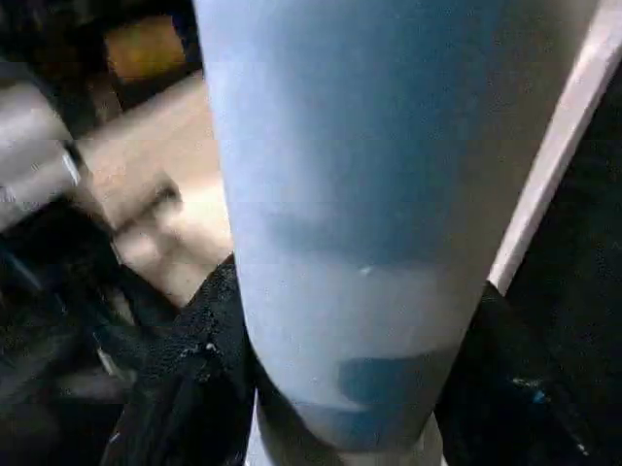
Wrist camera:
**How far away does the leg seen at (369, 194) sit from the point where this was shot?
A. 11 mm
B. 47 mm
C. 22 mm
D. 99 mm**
B.

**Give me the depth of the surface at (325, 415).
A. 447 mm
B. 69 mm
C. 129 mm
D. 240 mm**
B.

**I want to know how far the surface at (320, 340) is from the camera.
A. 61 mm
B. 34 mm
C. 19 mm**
A.

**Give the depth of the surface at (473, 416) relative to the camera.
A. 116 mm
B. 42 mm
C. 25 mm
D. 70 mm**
D.

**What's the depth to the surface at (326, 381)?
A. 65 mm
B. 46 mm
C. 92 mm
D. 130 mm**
A.

